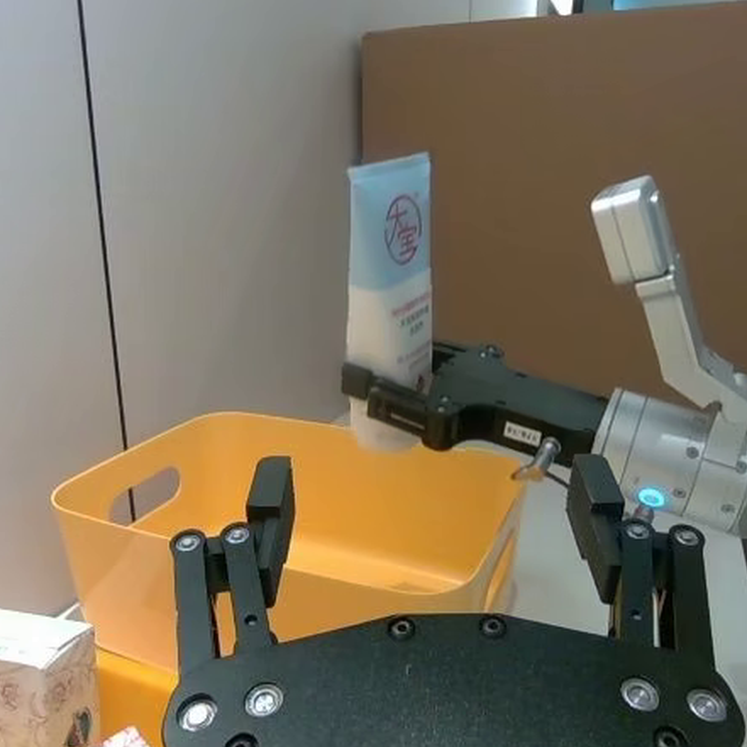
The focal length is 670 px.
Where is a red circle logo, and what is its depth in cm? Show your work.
Location: (402, 221)
Endpoints: (403, 195), (403, 265)
Span in the image = 265 − 195 = 70 px
Physical span ≈ 3.8 cm
Depth = focal length × physical span ÷ span in the image = 670 × 3.8 ÷ 70 = 36.4 cm
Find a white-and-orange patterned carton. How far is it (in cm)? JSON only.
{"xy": [17, 695], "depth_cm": 31.2}
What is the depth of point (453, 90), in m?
0.826
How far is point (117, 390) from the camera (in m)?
0.547
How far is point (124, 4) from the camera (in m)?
0.508
